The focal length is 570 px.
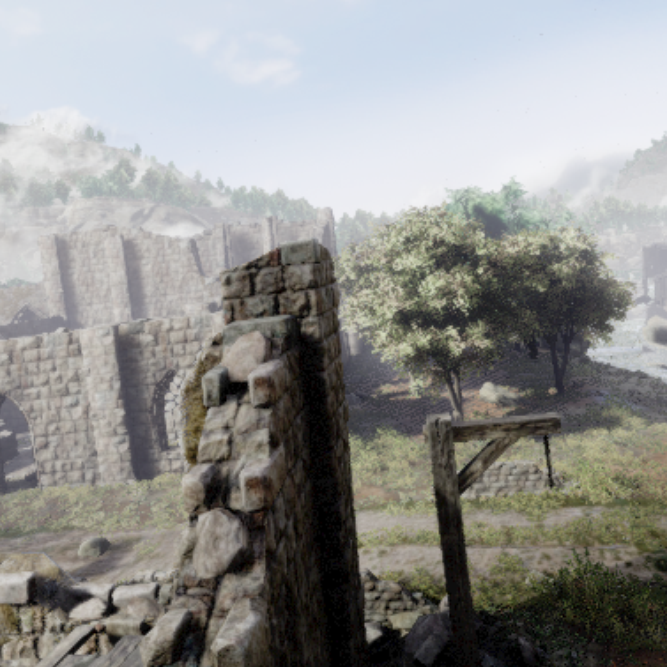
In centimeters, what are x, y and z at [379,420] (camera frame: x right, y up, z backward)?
(216, -381, -2604)

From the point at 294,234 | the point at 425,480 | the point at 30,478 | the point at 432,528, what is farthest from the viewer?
the point at 294,234

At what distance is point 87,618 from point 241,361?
545cm

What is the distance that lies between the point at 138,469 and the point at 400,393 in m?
15.7

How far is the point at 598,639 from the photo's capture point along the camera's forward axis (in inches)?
387

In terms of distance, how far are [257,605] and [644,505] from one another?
41.3ft

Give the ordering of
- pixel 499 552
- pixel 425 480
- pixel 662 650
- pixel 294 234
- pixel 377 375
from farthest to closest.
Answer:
pixel 294 234 → pixel 377 375 → pixel 425 480 → pixel 499 552 → pixel 662 650

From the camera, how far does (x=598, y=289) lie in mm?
24963

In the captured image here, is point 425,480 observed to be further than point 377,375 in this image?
No

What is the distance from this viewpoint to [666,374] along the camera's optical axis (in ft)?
120

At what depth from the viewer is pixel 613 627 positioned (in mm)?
9979

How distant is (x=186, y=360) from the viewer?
2127 centimetres

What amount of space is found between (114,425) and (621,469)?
17.2 metres

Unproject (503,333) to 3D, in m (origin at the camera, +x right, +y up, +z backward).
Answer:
(6.22, 0.06, -20.37)

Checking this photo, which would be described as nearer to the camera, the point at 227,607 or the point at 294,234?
the point at 227,607

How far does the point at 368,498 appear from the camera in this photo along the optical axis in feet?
57.3

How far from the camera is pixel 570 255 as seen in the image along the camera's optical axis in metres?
26.7

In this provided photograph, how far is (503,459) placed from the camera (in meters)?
18.3

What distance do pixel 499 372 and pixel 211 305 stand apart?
18667 mm

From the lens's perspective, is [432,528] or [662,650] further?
[432,528]

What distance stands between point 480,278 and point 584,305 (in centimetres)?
883

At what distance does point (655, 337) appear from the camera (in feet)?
161

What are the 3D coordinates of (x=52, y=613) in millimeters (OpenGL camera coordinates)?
(-4200, -4148, -9211)
